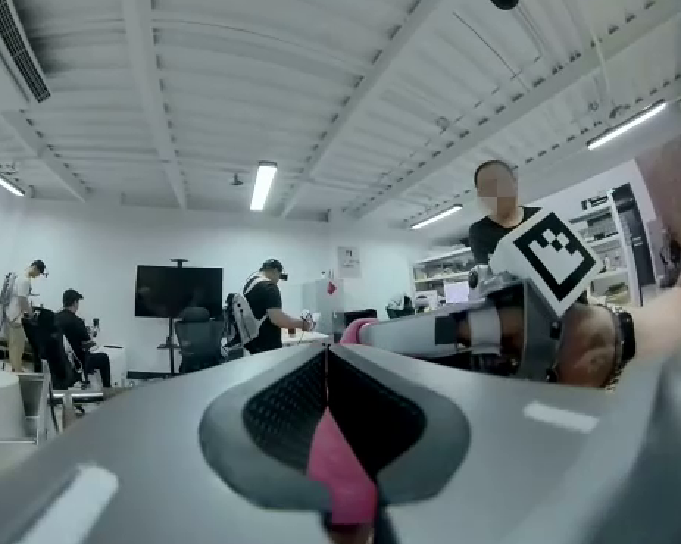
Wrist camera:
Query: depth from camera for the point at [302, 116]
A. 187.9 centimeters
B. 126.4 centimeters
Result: A
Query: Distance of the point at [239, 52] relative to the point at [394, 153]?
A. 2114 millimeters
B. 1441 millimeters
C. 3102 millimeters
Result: A
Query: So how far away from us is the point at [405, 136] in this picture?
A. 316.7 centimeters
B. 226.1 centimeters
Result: B
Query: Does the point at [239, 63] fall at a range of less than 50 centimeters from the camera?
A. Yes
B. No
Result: B
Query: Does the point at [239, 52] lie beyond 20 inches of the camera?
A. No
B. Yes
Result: B
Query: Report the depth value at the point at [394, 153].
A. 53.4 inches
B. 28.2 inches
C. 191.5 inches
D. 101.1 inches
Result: D
